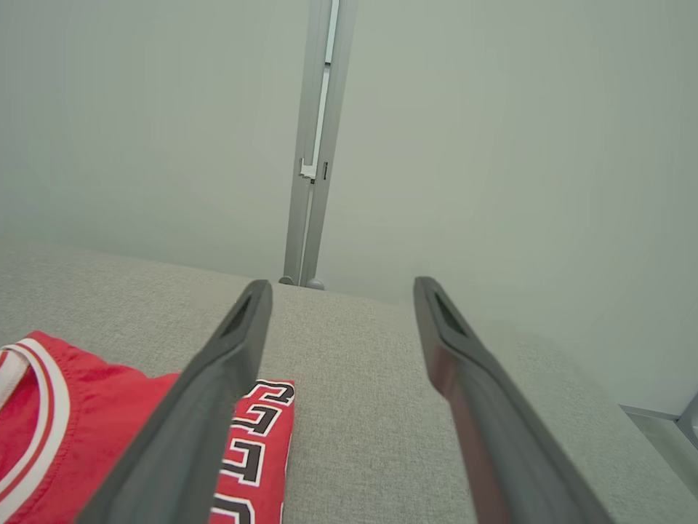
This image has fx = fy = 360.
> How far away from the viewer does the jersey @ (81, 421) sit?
21.2 centimetres
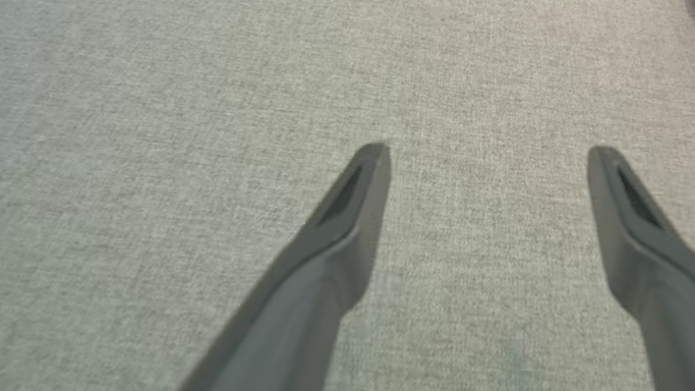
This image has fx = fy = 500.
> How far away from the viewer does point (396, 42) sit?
22.4 centimetres
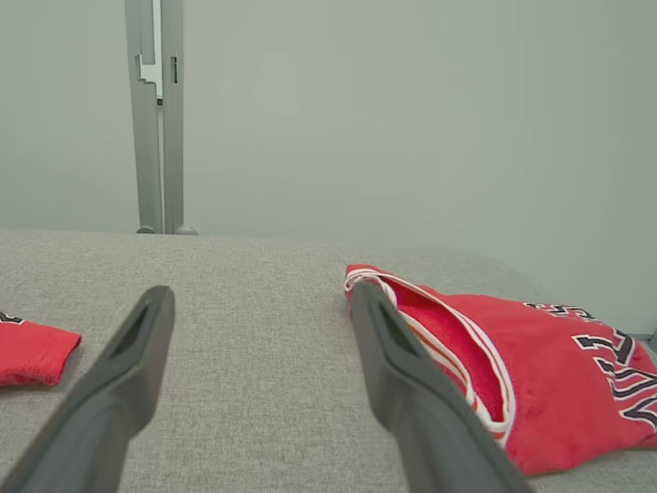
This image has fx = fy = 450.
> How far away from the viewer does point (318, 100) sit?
68.3 centimetres
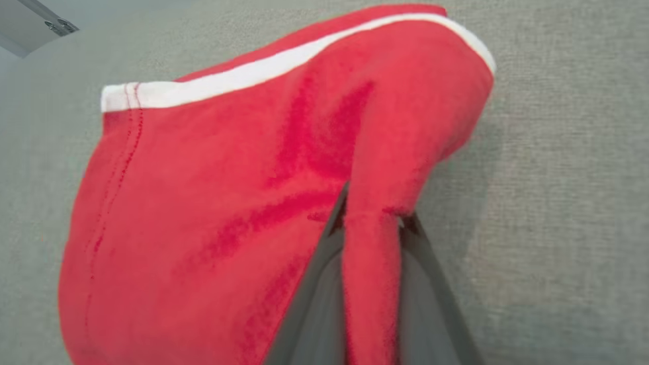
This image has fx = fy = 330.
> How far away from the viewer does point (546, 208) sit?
12.3 centimetres
